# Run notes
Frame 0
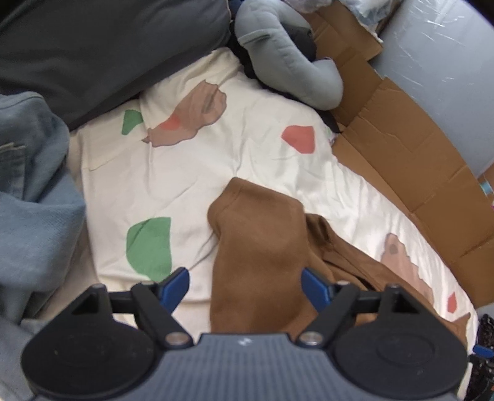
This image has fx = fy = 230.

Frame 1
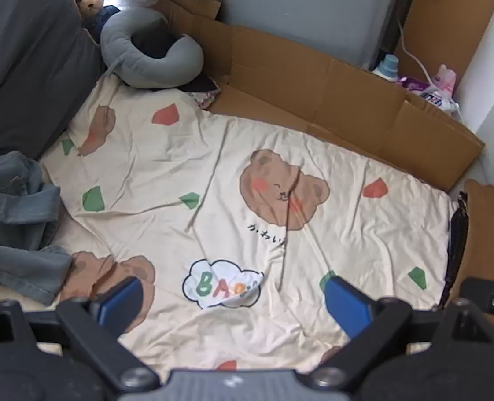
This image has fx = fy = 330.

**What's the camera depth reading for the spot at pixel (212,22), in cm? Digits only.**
82.5

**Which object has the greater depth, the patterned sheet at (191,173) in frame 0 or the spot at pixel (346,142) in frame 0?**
spot at pixel (346,142) in frame 0

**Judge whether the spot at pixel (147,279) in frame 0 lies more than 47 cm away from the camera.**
no

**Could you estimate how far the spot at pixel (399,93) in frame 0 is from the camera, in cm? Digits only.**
38.9

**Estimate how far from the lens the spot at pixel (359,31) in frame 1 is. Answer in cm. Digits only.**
72.3

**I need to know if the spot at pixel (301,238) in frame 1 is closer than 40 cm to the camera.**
no

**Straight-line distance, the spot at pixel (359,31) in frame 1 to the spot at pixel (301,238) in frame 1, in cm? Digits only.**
54.1

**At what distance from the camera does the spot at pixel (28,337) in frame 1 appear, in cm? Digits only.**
6.3

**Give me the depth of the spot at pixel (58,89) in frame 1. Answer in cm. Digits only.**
65.5

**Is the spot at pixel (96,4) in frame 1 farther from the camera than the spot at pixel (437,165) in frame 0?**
yes

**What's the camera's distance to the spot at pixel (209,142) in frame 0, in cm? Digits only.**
30.9

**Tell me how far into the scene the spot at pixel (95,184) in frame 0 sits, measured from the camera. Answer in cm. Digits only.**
22.6

